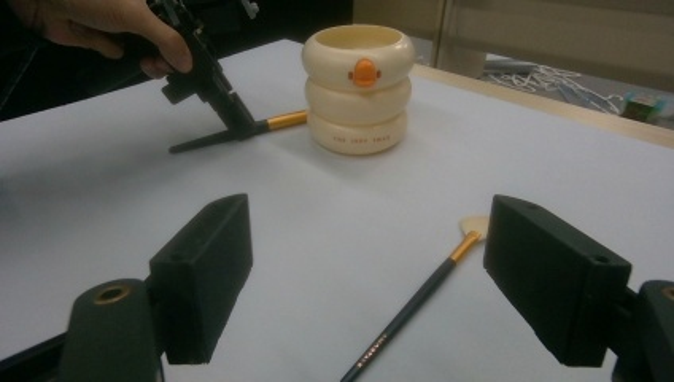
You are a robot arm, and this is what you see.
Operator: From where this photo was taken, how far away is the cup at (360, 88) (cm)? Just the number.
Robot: 28.7
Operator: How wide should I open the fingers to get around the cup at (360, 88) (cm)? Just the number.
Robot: 9.5
